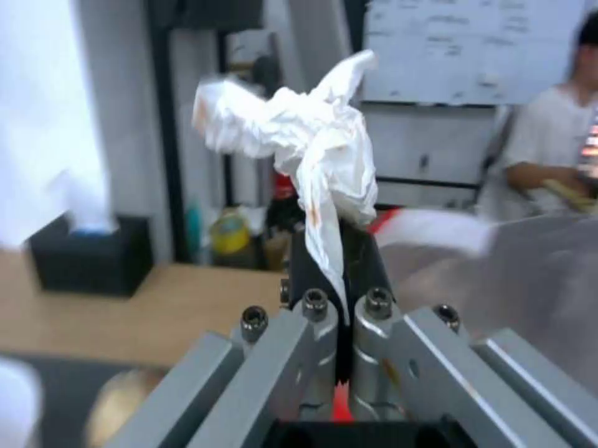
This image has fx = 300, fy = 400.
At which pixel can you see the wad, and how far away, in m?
(x=311, y=146), 0.13 m

